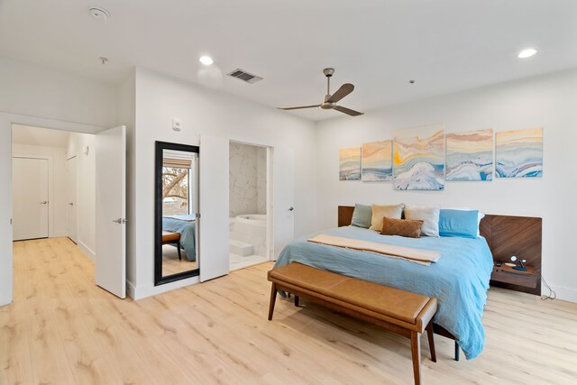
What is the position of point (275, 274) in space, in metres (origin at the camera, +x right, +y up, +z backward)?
(-0.13, -0.80, -2.57)

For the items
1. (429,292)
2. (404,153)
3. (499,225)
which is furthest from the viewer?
(404,153)

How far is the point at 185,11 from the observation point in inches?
82.4

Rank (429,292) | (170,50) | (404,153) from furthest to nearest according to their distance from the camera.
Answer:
(404,153)
(170,50)
(429,292)

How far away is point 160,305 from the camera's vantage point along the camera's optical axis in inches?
115

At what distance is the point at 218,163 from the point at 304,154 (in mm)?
1987

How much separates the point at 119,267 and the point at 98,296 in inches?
18.2

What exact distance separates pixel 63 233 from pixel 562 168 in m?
9.61

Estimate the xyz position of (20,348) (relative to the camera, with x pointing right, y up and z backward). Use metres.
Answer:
(-2.14, -1.24, -2.10)

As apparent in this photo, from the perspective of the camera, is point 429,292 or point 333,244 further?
point 333,244

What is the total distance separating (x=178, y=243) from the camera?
359cm

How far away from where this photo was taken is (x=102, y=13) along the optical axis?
6.88 ft

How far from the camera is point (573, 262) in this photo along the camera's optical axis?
9.96 ft

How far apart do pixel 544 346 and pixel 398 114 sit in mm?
3344

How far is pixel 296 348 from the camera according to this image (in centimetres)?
215

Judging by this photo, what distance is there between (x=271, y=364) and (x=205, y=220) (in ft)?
6.94

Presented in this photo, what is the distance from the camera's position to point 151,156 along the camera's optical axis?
125 inches

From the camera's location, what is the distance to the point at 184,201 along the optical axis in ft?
11.8

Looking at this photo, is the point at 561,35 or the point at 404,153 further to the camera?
the point at 404,153

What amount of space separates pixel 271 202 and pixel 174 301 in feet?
7.11

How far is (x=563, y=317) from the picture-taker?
2.65 m

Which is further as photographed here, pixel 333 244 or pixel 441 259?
pixel 333 244

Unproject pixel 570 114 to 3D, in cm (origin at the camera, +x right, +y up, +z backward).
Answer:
(325, 89, -305)
